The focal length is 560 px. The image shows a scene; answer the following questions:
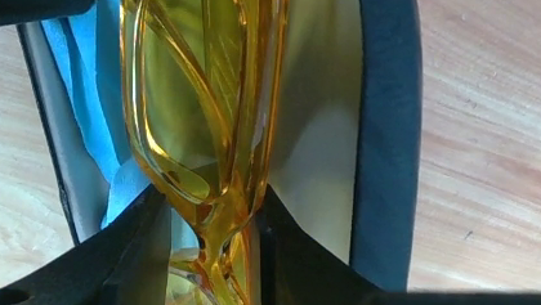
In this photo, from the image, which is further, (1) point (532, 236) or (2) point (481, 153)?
(1) point (532, 236)

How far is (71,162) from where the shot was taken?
14.1 cm

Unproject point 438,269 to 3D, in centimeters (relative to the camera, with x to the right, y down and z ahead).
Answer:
(6.4, 4.5, 21.9)

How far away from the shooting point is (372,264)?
0.091 m

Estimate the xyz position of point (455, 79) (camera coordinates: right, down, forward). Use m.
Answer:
(0.057, -0.023, 0.175)

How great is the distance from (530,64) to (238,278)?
11.5 centimetres

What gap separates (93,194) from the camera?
14.7 centimetres

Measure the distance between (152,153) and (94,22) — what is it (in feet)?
0.110

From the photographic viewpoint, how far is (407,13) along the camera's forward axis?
0.088 meters

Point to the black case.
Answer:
[376, 77]

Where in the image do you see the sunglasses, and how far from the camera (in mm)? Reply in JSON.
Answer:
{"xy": [201, 102], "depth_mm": 125}

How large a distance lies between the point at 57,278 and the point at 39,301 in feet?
0.041

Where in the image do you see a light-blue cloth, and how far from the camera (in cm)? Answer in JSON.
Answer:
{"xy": [90, 116], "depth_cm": 13.4}

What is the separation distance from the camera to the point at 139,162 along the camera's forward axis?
0.134m

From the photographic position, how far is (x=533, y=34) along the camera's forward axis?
172 mm

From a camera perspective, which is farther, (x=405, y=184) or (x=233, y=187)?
(x=233, y=187)

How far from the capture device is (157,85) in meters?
0.125

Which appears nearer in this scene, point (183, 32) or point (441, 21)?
point (183, 32)

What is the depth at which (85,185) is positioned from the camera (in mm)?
145
